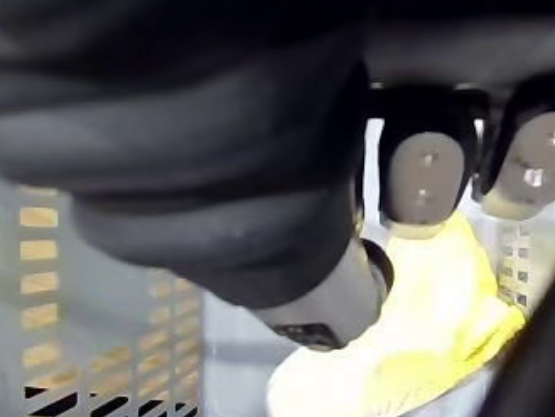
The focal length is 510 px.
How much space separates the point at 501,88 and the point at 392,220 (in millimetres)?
33

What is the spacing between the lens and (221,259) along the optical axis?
68mm

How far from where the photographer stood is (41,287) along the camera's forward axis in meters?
0.25

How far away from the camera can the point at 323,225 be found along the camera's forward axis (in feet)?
0.23

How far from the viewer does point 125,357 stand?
0.30 metres

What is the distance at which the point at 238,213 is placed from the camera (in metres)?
0.06

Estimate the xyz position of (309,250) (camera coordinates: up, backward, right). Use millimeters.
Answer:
(-6, -72, 5)

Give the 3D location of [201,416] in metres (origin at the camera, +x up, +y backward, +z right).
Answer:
(-0.158, -0.381, -0.057)

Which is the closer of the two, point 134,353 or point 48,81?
point 48,81

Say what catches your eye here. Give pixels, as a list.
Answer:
- yellow vegetable (395, 341)

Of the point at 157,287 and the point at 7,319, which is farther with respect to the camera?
the point at 157,287

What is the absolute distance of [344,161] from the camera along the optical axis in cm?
6.9

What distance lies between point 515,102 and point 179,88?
2.27 inches

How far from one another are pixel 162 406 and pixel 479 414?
0.31 m

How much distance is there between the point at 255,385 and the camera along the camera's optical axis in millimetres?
385

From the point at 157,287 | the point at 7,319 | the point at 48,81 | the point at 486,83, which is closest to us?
the point at 48,81

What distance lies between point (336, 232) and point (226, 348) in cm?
33.7

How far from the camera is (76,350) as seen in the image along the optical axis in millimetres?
271
